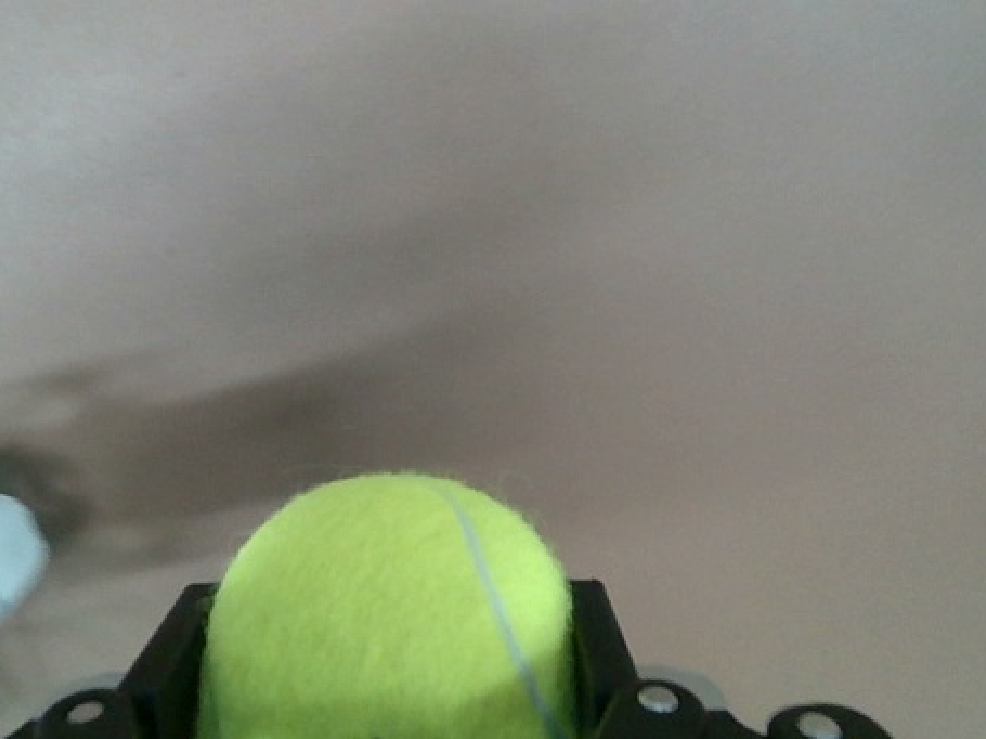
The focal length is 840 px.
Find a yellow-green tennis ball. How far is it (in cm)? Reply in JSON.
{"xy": [388, 668], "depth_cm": 11.7}
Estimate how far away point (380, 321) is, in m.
0.436
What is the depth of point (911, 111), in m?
0.352
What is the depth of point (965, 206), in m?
0.364
